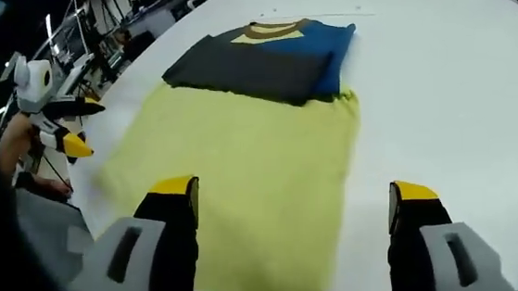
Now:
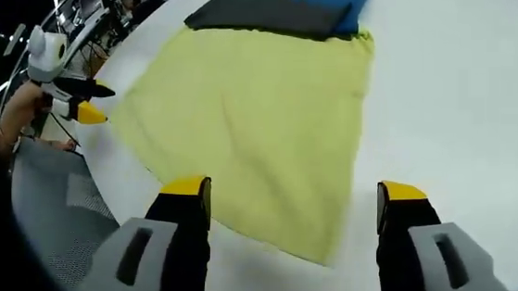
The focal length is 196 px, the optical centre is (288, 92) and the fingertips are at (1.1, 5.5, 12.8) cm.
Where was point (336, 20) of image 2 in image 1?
[316, 78]
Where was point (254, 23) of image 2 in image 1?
[229, 83]
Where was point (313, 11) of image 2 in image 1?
[290, 67]
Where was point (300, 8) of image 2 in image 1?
[277, 63]
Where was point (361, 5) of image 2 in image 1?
[344, 50]
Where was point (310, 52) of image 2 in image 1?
[289, 120]
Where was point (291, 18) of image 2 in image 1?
[267, 76]
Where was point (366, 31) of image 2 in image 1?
[349, 90]
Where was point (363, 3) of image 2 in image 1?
[346, 47]
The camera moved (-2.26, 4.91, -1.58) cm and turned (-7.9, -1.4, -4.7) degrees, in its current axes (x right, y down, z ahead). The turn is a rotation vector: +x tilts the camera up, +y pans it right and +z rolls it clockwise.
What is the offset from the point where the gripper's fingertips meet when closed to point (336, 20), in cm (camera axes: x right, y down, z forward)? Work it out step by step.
Same point in image 1: (316, 78)
Lens distortion: too large to triangulate
Estimated depth: about 24.5 cm
Right of the camera: about 6.5 cm
Down from the camera: about -9.7 cm
Offset = (right, down, depth) - fingertips = (6.5, -9.7, 24.5) - (1.1, 5.5, 12.8) = (5.4, -15.2, 11.7) cm
Is that point where the fingertips would close? no
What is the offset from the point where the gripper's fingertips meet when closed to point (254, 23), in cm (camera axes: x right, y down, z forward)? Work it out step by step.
Same point in image 1: (229, 83)
Lens distortion: too large to triangulate
Estimated depth: about 28.3 cm
Right of the camera: about -5.2 cm
Down from the camera: about -10.6 cm
Offset = (right, down, depth) - fingertips = (-5.2, -10.6, 28.3) - (1.1, 5.5, 12.8) = (-6.3, -16.1, 15.5) cm
Is that point where the fingertips would close? no
